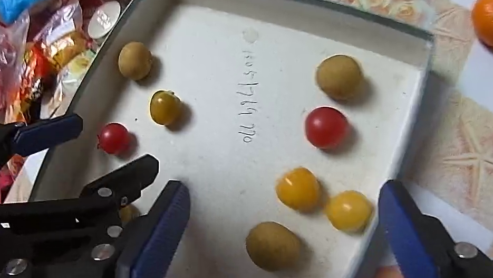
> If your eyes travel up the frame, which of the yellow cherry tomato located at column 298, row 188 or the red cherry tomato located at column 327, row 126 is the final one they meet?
the red cherry tomato
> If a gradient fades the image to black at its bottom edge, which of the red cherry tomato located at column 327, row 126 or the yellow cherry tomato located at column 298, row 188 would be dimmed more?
the yellow cherry tomato
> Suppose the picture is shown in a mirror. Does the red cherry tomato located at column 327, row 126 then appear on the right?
no
